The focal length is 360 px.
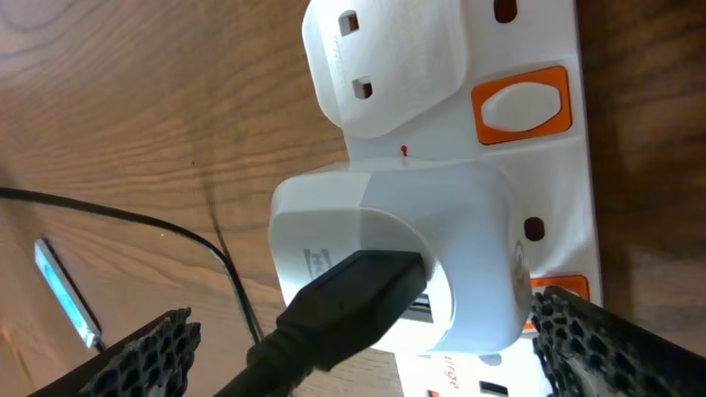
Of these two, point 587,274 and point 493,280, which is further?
point 587,274

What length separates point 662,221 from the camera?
9.8 centimetres

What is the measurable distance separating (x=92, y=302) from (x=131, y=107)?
1.006 ft

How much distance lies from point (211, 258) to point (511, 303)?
8.21 inches

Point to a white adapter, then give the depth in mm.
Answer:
[469,237], 71 mm

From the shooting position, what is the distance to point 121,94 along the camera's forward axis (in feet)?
0.79

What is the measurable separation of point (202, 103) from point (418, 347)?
0.17 m

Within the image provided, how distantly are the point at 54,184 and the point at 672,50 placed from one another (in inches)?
18.92

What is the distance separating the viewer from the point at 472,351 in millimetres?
80

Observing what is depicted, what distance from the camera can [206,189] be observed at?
0.22 metres

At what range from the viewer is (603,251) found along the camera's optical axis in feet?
0.35

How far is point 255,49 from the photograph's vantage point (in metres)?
0.16

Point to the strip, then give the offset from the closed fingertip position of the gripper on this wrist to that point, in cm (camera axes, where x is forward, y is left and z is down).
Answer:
(530,143), offset (-0.6, -4.5, -4.8)

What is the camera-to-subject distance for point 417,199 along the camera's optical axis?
7.6cm

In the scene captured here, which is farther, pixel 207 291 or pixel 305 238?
pixel 207 291

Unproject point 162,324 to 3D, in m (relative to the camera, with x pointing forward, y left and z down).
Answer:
(0.081, 0.043, 0.029)

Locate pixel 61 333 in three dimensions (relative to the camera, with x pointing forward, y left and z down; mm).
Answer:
(562, 458, 218)

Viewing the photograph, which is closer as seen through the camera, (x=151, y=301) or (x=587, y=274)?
(x=587, y=274)

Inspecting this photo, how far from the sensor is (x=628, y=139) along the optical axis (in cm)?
9.6
